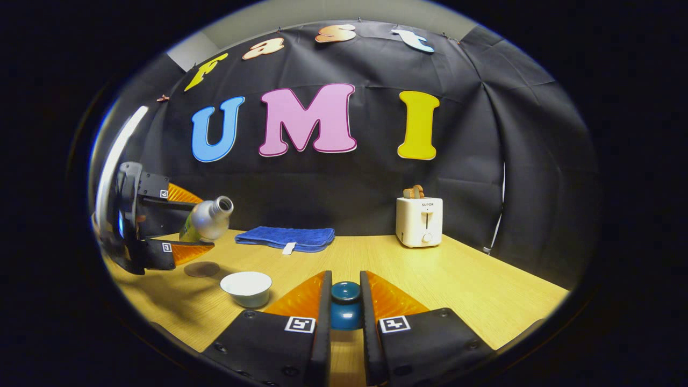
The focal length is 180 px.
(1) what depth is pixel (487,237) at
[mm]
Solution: 477 millimetres
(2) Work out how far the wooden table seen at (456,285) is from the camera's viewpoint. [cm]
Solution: 21.9 centimetres
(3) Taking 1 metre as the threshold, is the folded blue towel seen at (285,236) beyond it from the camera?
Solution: Nope
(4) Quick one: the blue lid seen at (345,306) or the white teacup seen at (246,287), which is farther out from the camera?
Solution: The white teacup
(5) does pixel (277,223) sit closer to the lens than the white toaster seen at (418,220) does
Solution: Nope
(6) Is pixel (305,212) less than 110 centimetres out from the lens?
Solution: Yep
